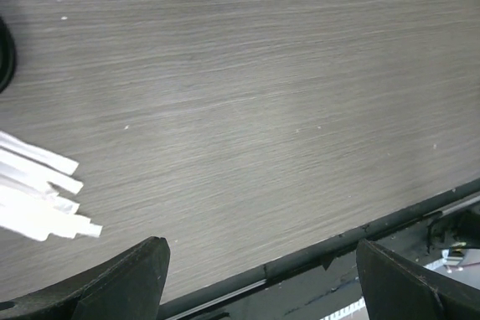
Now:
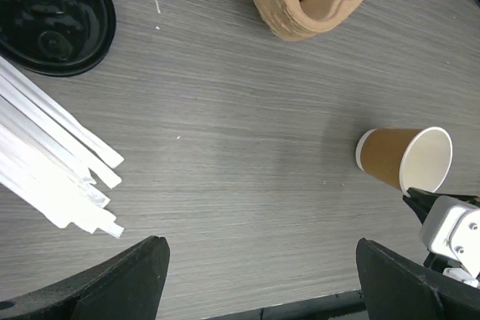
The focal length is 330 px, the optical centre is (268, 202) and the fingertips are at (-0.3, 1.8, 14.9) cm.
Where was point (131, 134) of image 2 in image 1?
[78, 137]
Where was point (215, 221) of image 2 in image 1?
[191, 197]
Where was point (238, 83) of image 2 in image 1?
[172, 52]
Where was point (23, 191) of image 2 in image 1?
out of view
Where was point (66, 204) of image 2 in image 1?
[39, 218]
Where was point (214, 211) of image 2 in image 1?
[187, 188]
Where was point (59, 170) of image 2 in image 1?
[20, 192]
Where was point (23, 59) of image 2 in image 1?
out of view
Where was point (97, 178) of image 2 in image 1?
[59, 188]
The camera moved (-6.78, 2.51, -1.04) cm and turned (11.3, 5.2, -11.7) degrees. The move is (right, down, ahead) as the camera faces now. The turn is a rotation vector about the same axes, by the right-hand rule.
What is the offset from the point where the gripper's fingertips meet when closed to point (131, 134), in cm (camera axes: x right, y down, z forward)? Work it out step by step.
Match in image 1: (78, 137)
Lens distortion: small
Without the rotation = (78, 137) rotated by (-11.3, -5.2, 11.7) degrees = (54, 160)
Parallax in x = 54 - 131 = -77 px
Pixels from centre = 54 - 268 = -214 px
Depth = (focal length * move right - pixels from centre * move ahead) / parallax = (330 * (-6.78) - (-214) * (-1.04)) / (-77) = (-2237.4 - 222.56) / (-77) = -2459.96 / (-77) = 31.9 cm
Right of the camera = (x - centre x) * depth / focal length = (131 - 268) * 31.9 / 330 = -13.2 cm
Down from the camera = (y - centre y) * depth / focal length = (134 - 202) * 31.9 / 330 = -6.6 cm
Offset = (right, down, depth) - fingertips = (-13.2, -6.6, 31.9) - (-0.3, 1.8, 14.9) = (-12.9, -8.4, 17.0) cm
If I closed now, would that point be between the fingertips? no
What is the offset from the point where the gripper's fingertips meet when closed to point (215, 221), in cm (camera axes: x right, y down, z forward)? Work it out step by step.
Match in image 1: (191, 197)
Lens distortion: small
Without the rotation = (191, 197) rotated by (-11.3, -5.2, 11.7) degrees = (154, 244)
Parallax in x = 154 - 215 = -61 px
Pixels from centre = 154 - 268 = -114 px
Depth = (focal length * move right - pixels from centre * move ahead) / parallax = (330 * (-6.78) - (-114) * (-1.04)) / (-61) = (-2237.4 - 118.56) / (-61) = -2355.96 / (-61) = 38.6 cm
Right of the camera = (x - centre x) * depth / focal length = (215 - 268) * 38.6 / 330 = -6.2 cm
Down from the camera = (y - centre y) * depth / focal length = (221 - 202) * 38.6 / 330 = 2.2 cm
Offset = (right, down, depth) - fingertips = (-6.2, 2.2, 38.6) - (-0.3, 1.8, 14.9) = (-5.9, 0.4, 23.7) cm
If I closed now, would that point be between the fingertips? no
